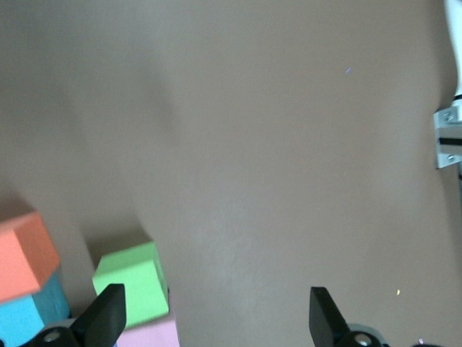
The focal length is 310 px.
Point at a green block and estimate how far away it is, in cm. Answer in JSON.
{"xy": [135, 267], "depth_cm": 29.6}
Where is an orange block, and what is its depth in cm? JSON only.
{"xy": [17, 254], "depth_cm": 27.1}
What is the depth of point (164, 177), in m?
0.351
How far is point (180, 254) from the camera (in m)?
0.371
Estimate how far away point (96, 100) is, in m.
0.320
